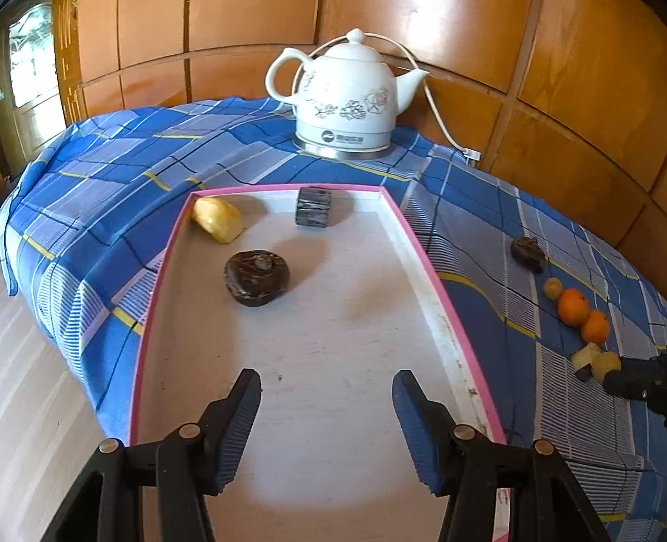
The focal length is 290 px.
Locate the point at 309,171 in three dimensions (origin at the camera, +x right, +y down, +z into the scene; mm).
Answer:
(-30, -126, 348)

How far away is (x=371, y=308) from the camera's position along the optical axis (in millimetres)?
205

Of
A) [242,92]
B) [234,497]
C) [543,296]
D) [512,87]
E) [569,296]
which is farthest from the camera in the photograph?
[242,92]

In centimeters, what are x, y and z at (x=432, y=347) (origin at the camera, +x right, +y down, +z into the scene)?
(6.9, 5.2, 18.7)

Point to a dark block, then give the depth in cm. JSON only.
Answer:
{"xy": [312, 206], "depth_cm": 23.9}

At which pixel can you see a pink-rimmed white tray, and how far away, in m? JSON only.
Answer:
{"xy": [422, 261], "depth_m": 0.208}

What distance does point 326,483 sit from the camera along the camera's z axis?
0.119 m

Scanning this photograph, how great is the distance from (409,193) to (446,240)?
0.087 metres

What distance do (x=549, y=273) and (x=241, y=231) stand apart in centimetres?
35.8

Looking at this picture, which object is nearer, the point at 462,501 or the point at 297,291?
the point at 462,501

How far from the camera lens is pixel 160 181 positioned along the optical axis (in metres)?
0.303

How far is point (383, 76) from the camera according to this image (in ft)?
1.079

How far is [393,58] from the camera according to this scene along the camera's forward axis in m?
0.431

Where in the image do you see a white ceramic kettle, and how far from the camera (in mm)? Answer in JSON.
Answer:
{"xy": [346, 97], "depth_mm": 331}

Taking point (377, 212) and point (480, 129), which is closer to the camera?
point (377, 212)

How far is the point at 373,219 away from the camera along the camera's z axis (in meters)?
0.283

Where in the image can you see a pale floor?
[9,371]

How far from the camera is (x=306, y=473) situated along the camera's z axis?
12.2 centimetres

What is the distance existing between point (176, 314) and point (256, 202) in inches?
5.22

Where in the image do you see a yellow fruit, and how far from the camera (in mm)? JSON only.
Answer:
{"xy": [217, 219], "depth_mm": 224}

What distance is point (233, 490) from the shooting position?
0.109m

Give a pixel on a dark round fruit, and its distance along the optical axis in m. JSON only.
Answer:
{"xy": [256, 277], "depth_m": 0.183}

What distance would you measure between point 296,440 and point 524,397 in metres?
0.167
